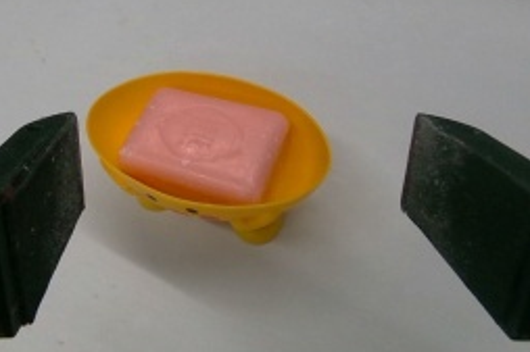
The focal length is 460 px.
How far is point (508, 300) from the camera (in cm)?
7.1
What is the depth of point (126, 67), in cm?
34.0
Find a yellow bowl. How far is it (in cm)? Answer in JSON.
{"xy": [253, 219], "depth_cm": 20.7}
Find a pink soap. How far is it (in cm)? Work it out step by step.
Position in the image: (205, 140)
Opposite edges: (133, 132), (271, 164)
Size in pixels = sqrt((271 - 133)^2 + (164 - 132)^2) = 142 px
Real size: about 7.1 cm
Distance from the camera = focal length * real size / size in pixels = 460 * 7.1 / 142 = 23.0 cm
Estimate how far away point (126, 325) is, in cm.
23.0
